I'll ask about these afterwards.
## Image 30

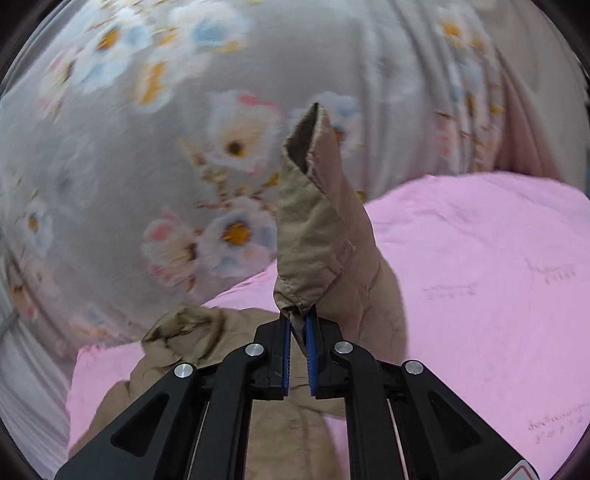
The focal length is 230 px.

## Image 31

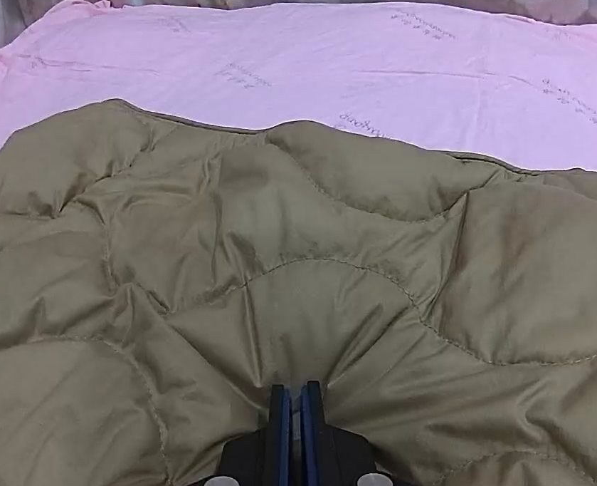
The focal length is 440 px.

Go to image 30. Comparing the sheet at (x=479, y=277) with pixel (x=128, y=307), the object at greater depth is pixel (x=128, y=307).
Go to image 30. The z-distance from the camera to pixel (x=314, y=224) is 9.2 cm.
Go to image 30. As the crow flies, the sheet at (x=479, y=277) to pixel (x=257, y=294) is 46.1 cm.
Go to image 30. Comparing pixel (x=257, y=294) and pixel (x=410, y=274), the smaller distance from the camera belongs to pixel (x=410, y=274).
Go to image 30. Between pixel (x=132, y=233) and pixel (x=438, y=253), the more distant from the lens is pixel (x=132, y=233).
